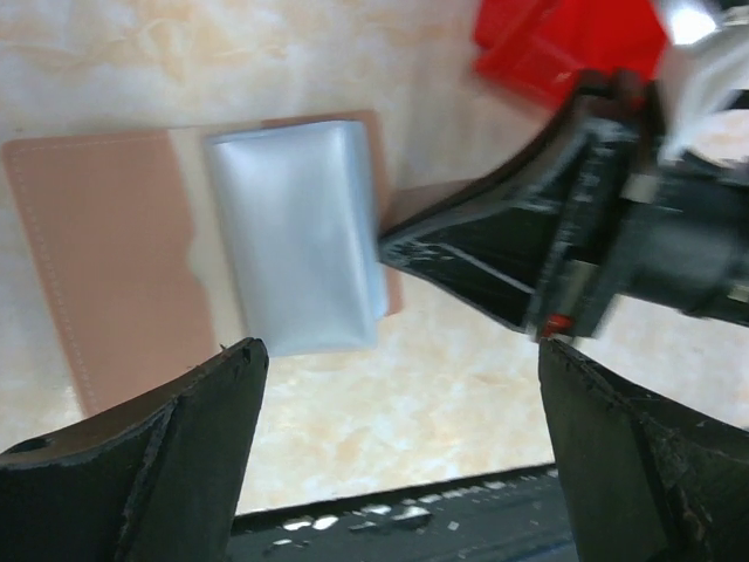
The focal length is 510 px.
lateral correction for the red plastic bin at pixel [577, 35]: Right 4.2 inches.
fingertip plane to the red plastic bin at pixel [577, 35]: 8.9 inches.
